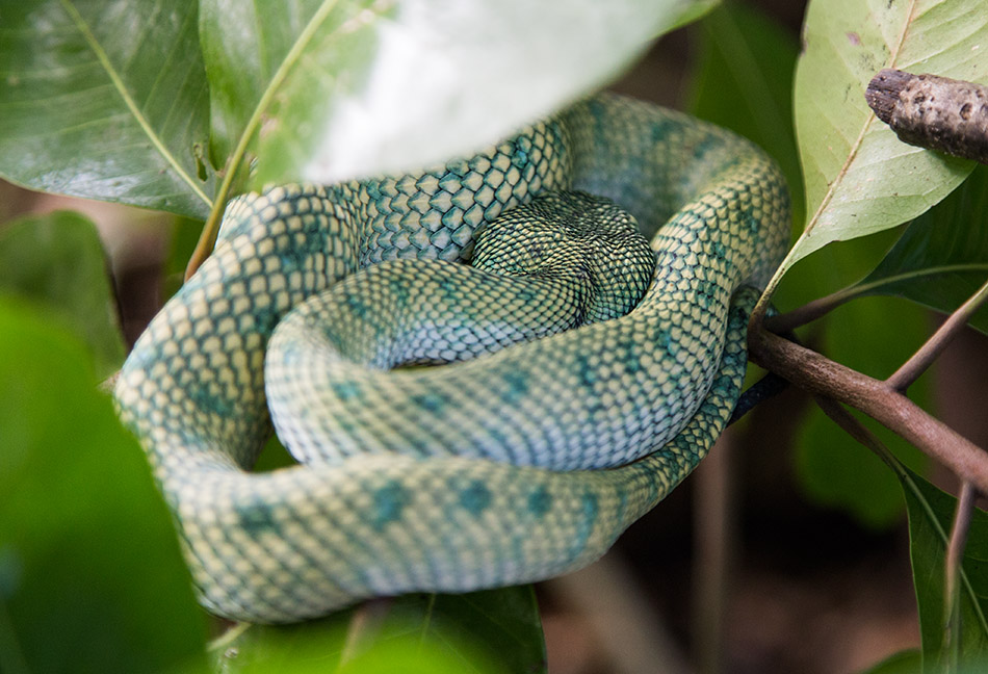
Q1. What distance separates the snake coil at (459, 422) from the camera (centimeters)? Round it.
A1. 24

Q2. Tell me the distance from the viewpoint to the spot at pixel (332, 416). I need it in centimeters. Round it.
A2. 24

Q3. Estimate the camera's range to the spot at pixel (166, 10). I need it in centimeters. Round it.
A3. 30

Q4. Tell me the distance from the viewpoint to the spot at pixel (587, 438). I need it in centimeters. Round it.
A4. 25

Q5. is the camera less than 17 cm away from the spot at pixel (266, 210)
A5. No

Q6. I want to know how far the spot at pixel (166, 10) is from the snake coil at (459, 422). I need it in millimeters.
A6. 141

